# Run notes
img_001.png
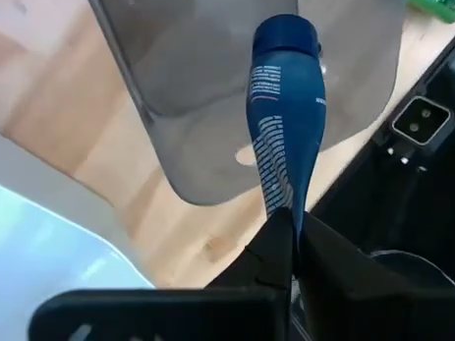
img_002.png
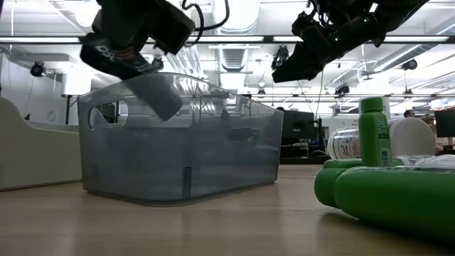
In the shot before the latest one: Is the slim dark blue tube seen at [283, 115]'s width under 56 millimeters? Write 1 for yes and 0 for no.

1

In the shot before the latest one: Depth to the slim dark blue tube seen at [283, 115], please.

111 millimeters.

